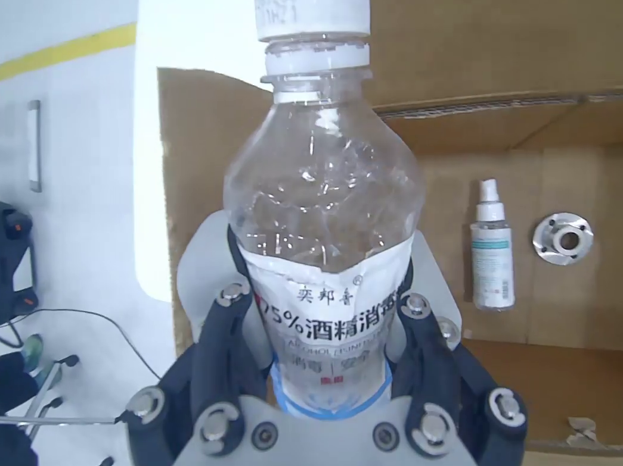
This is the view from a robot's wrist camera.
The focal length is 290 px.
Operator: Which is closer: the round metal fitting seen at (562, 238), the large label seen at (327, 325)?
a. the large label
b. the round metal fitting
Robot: a. the large label
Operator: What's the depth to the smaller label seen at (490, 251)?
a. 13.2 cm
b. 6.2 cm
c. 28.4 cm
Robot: c. 28.4 cm
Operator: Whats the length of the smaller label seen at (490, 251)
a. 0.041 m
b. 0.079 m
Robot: b. 0.079 m
